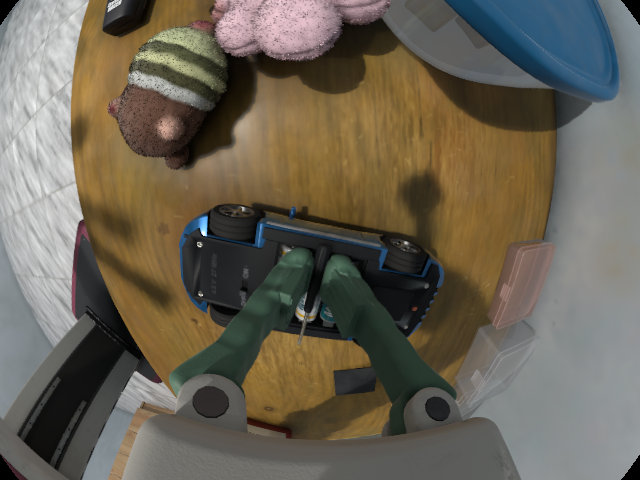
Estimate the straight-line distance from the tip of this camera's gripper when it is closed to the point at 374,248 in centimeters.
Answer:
3.6

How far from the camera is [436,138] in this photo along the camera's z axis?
14.8 cm

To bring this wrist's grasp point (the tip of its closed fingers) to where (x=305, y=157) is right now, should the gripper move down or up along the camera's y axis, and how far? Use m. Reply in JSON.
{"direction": "up", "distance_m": 0.075}

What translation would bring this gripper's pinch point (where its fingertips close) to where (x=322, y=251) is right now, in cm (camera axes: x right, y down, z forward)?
(0.3, -1.3, -1.5)

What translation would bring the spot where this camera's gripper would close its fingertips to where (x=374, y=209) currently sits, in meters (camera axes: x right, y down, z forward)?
(0.042, -0.041, 0.033)

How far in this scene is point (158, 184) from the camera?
15.0 cm

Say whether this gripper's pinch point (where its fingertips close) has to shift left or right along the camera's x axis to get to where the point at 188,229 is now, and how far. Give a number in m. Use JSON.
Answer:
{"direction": "left", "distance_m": 0.075}

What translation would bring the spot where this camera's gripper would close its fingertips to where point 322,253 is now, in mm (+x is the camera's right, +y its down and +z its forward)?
(3, -12, -14)

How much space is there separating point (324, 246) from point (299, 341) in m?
0.075

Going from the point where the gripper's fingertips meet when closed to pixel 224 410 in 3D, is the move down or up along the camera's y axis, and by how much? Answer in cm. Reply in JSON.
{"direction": "down", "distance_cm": 2.1}

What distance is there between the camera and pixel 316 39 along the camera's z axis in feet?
0.257

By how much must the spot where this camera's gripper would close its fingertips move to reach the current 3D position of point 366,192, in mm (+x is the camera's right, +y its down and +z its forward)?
(36, -53, 28)

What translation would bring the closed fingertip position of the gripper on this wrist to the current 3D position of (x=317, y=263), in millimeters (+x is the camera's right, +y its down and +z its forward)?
(1, -6, -12)

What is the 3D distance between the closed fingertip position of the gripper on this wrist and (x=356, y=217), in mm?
57

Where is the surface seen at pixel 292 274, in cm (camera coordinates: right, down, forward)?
(-1.3, 1.6, 10.7)

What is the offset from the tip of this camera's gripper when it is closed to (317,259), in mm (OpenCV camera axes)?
(1, -9, -12)

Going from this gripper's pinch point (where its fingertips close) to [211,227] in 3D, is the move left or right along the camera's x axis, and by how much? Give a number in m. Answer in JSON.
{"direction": "left", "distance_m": 0.058}

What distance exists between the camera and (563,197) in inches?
6.01
